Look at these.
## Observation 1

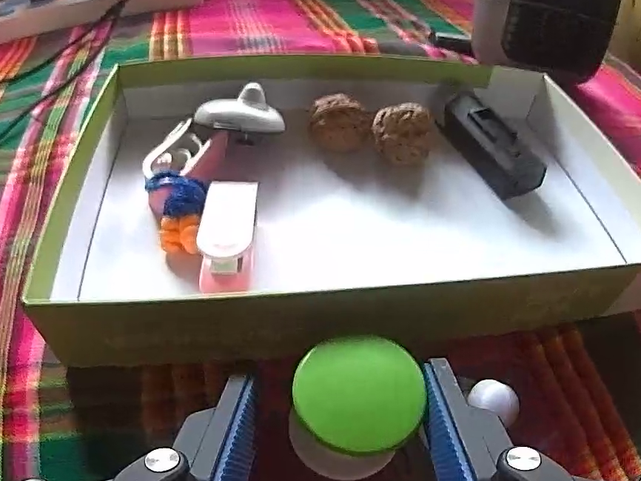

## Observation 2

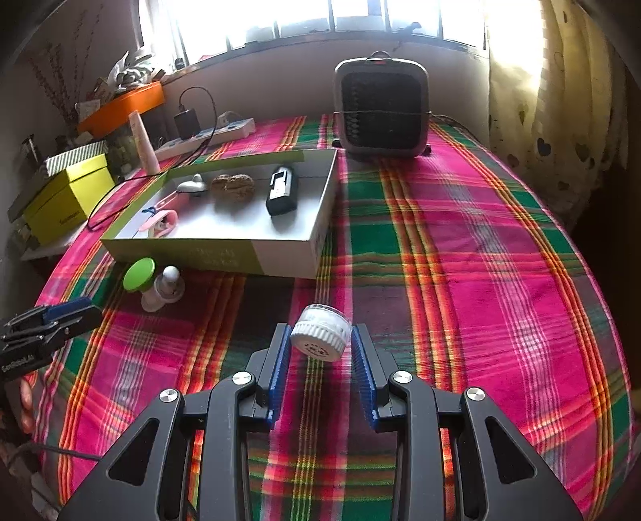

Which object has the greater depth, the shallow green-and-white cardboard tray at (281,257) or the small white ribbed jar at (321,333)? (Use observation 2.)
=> The shallow green-and-white cardboard tray.
